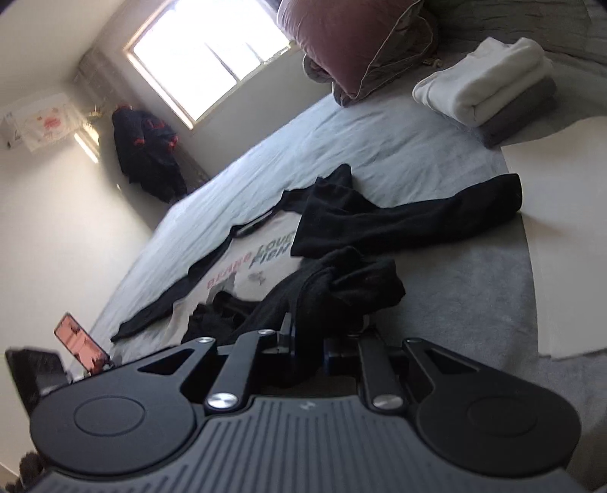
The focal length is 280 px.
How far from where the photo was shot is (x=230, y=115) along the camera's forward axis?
2434mm

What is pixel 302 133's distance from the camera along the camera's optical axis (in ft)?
3.245

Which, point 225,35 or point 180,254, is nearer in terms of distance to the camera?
point 180,254

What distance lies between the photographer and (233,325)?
309mm

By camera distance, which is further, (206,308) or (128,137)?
(128,137)

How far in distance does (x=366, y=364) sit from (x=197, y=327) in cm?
35.2

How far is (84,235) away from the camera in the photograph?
1778 millimetres

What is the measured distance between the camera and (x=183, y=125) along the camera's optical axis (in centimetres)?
248.5

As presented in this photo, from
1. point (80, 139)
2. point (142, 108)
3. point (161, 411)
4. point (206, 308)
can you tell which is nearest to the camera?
point (161, 411)

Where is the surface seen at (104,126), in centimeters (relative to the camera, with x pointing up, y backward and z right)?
(134.5, -223.0, -215.6)

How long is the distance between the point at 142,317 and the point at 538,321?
786 millimetres

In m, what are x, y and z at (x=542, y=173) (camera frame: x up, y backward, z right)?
(0.069, -0.176, 0.209)

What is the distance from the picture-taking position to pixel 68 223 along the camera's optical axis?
1.668m

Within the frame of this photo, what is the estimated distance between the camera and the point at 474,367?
2.52 inches

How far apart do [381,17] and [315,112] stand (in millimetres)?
663

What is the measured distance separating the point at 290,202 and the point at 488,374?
1.570 feet

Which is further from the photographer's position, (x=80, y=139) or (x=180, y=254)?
(x=80, y=139)

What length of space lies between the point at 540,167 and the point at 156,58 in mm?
3215

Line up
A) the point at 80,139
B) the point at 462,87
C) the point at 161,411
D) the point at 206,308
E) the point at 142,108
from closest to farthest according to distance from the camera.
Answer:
the point at 161,411 < the point at 462,87 < the point at 206,308 < the point at 80,139 < the point at 142,108

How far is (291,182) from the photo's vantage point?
61.0 centimetres

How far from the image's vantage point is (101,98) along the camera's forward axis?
209.3 centimetres

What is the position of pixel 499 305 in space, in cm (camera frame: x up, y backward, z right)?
(-3.4, -14.8, 12.4)

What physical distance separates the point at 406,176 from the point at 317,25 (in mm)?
659
